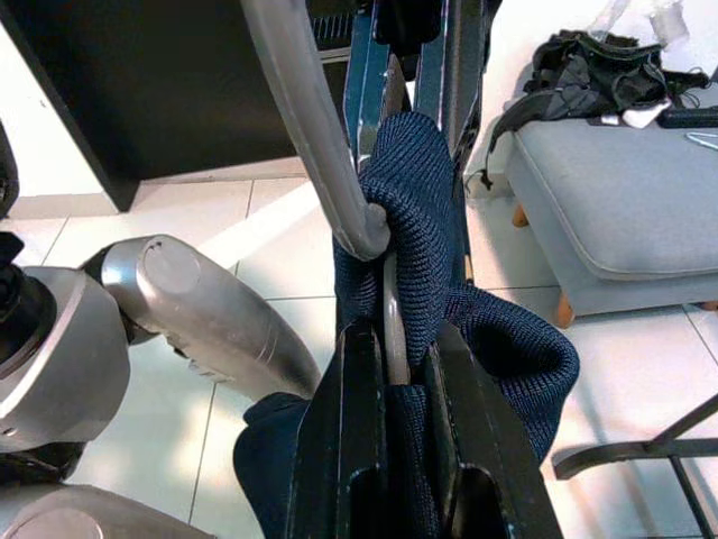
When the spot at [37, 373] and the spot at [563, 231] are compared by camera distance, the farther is the spot at [563, 231].
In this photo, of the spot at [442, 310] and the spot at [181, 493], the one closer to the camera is the spot at [442, 310].
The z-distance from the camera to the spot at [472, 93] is 0.11 m.
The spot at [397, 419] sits 0.08 m from the camera.
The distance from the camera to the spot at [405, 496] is 0.07 m.
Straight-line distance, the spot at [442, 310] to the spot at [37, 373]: 0.28 m.
